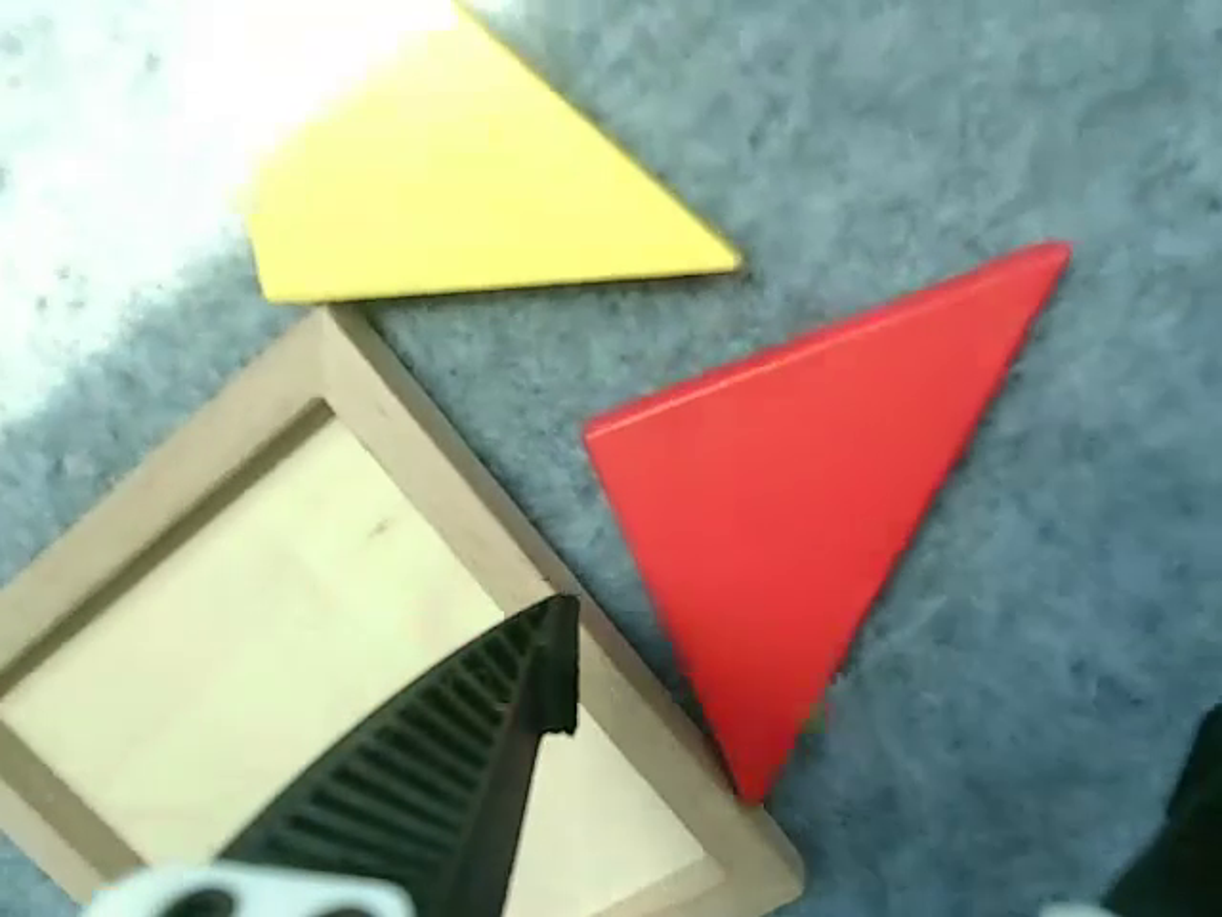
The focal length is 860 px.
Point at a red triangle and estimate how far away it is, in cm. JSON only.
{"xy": [820, 497], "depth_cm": 12.2}
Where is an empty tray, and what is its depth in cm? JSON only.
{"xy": [440, 459], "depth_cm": 12.9}
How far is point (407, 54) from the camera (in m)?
0.113
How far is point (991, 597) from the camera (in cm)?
13.3
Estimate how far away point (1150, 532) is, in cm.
12.7
